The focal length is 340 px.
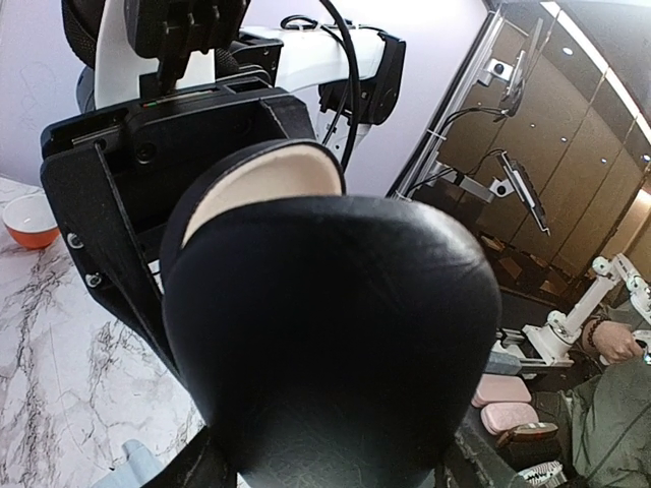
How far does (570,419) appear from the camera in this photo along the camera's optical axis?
2.358ft

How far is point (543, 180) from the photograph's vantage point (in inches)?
114.65

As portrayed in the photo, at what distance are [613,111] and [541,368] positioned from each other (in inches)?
136.31

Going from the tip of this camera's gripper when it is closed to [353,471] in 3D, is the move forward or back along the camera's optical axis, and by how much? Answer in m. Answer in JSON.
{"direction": "back", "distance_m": 0.027}

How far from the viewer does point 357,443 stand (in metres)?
0.061

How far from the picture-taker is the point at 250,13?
0.535 m

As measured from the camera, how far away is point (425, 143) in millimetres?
727

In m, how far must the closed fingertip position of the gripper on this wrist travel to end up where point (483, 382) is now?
0.620

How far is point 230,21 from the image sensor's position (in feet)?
0.292

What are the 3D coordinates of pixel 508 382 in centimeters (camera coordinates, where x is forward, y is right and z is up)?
(62.3, 37.1, -27.7)

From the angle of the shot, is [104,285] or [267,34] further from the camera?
[267,34]

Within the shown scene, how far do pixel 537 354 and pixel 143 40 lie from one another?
1.048 m

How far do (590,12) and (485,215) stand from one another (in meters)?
2.198

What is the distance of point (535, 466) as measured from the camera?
1.445ft

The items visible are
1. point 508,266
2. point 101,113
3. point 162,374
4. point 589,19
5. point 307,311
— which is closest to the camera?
point 307,311

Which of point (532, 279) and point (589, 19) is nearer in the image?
point (589, 19)

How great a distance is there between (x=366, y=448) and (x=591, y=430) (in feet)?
3.237

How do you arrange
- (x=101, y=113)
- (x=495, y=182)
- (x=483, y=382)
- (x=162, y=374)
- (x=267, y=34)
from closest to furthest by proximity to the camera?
(x=101, y=113) → (x=267, y=34) → (x=162, y=374) → (x=483, y=382) → (x=495, y=182)

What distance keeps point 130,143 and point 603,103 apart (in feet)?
12.993

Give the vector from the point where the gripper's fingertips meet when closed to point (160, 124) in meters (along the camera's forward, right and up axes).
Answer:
(0.008, -0.059, 0.096)

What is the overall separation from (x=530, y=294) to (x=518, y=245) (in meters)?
0.737

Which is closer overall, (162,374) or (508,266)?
(162,374)

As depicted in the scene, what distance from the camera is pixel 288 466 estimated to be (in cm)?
6.6

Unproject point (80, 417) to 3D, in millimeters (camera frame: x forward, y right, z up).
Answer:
(275, -273, -181)

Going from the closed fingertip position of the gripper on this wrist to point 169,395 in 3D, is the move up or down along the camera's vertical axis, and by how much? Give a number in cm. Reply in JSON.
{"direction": "down", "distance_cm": 12.1}

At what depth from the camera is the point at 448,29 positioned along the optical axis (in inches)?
23.61

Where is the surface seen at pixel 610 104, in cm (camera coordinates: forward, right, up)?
(250.6, 287.1, 151.3)
